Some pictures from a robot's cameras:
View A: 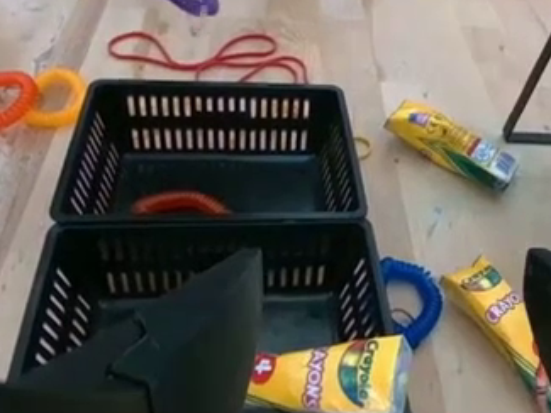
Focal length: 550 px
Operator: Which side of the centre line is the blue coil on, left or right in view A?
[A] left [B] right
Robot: B
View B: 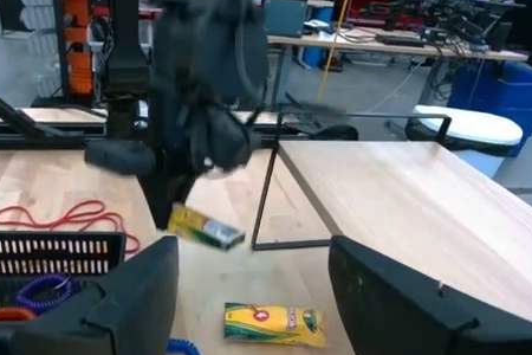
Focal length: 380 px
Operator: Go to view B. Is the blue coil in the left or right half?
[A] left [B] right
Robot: A
